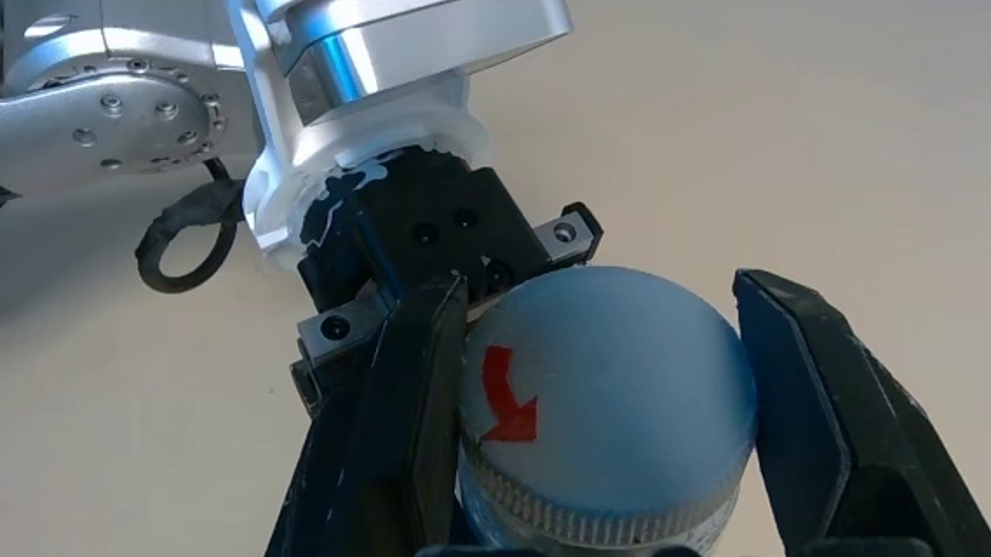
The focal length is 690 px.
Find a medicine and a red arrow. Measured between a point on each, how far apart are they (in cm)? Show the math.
Medicine: pixel (610, 383), depth ≈ 11.0 cm
Red arrow: pixel (516, 422), depth ≈ 10.7 cm
Offset in the image plane ≈ 1.6 cm
Depth offset = 11.0 − 10.7 = 0.3 cm
Distance = √(offset in the image plane² + depth offset²) = √(1.6² + 0.3²) = 1.6 cm
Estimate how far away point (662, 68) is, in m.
0.514
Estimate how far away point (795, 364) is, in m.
0.098
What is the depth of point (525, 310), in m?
0.122
